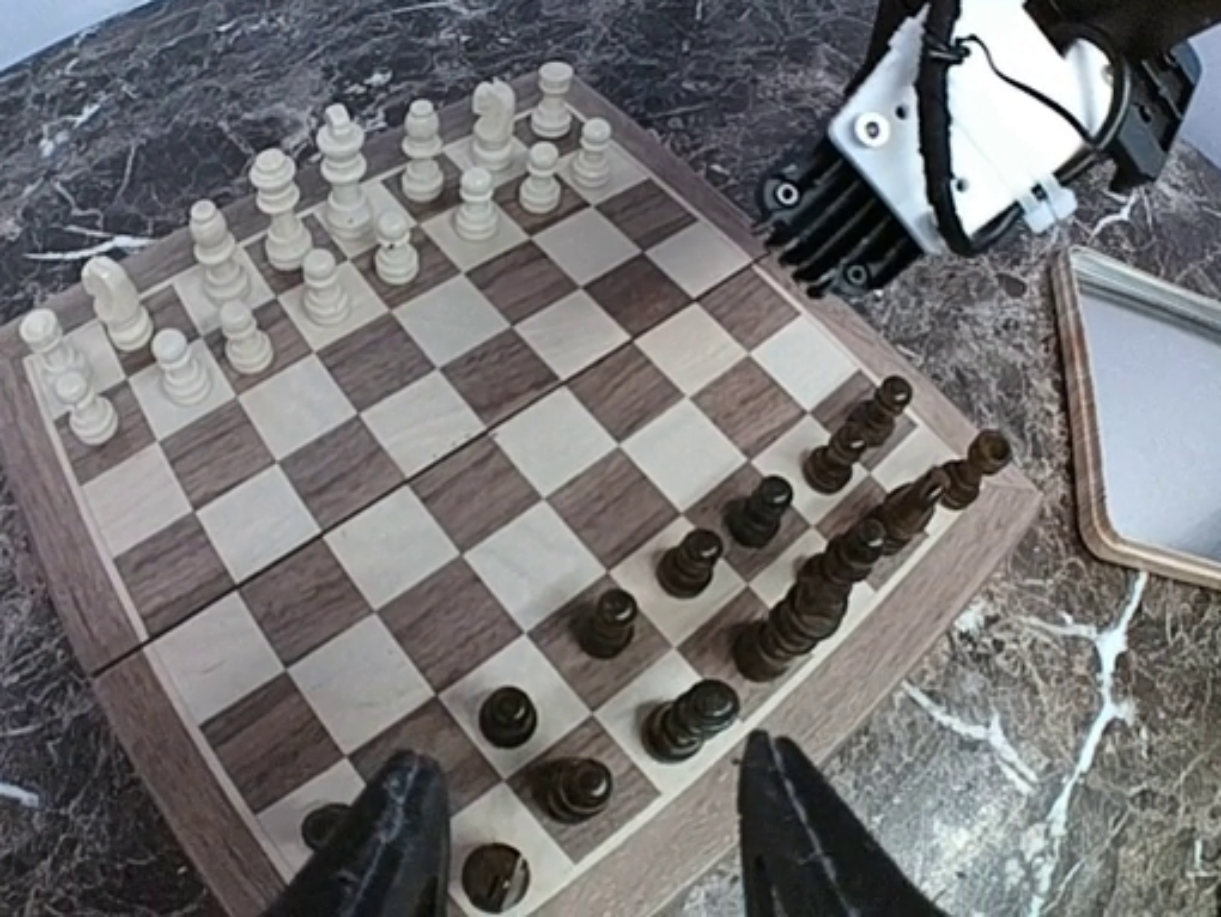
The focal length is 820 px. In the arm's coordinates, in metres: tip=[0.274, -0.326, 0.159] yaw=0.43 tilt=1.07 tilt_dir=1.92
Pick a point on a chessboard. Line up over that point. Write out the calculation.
Chessboard: pixel (300, 568)
Going straight down, the gripper lands at: (532, 835)
Gap right in the image ≈ -0.069 m
Gap up in the image ≈ 0.073 m
Image right, in the arm's axes = (cos(yaw), sin(yaw)) = (cos(0.43), sin(0.43)) = (0.909, 0.417)
Image up, in the arm's axes = (-sin(yaw), cos(yaw)) = (-0.417, 0.909)
Move = gap right × image right + gap up × image up = -0.069 × (0.909, 0.417) + 0.073 × (-0.417, 0.909) = (-0.093, 0.038) m
New position = tip + move = (0.274, -0.326) + (-0.093, 0.038) = (0.181, -0.288) m
Distance to move = √((-0.093)² + 0.038²) = 0.100 m
Lined up to begin with (within 0.02 m)? 0.100 ≥ 0.02, so no
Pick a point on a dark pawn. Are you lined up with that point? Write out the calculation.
Dark pawn: pixel (683, 571)
Going straight down, the gripper lands at: (532, 835)
Gap right in the image ≈ 0.041 m
Gap up in the image ≈ 0.073 m
Image right, in the arm's axes = (cos(yaw), sin(yaw)) = (cos(0.43), sin(0.43)) = (0.909, 0.417)
Image up, in the arm's axes = (-sin(yaw), cos(yaw)) = (-0.417, 0.909)
Move = gap right × image right + gap up × image up = 0.041 × (0.909, 0.417) + 0.073 × (-0.417, 0.909) = (0.007, 0.083) m
New position = tip + move = (0.274, -0.326) + (0.007, 0.083) = (0.281, -0.243) m
Distance to move = √(0.007² + 0.083²) = 0.083 m
Lined up (within 0.02 m)? 0.083 ≥ 0.02, so no
